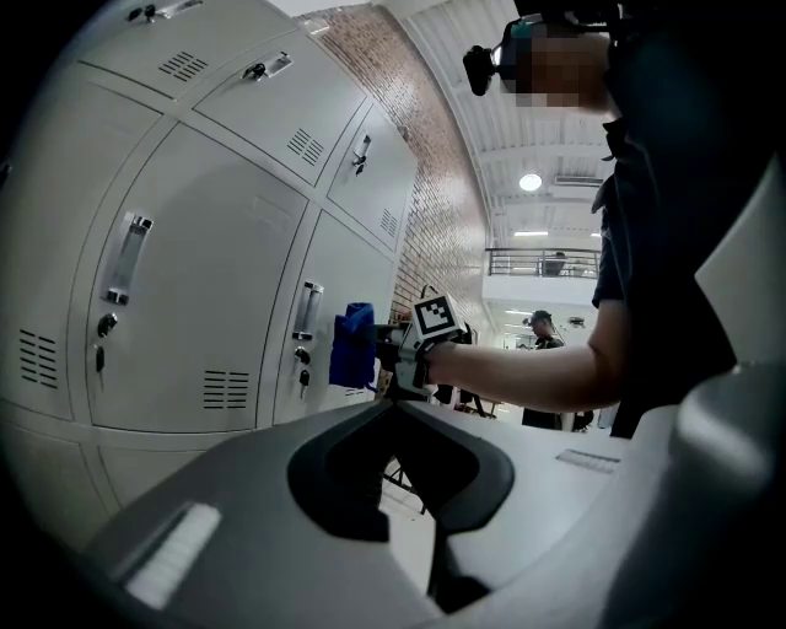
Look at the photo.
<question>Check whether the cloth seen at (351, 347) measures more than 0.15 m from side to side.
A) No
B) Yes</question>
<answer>A</answer>
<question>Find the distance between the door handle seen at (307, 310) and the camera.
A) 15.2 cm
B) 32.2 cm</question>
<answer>B</answer>
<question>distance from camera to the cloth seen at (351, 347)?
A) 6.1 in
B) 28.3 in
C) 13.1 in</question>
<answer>C</answer>
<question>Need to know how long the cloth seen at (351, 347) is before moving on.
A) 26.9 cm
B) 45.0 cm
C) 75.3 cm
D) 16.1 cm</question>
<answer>D</answer>
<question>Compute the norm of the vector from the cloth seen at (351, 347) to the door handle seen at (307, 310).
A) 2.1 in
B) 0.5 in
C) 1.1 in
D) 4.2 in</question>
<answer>D</answer>
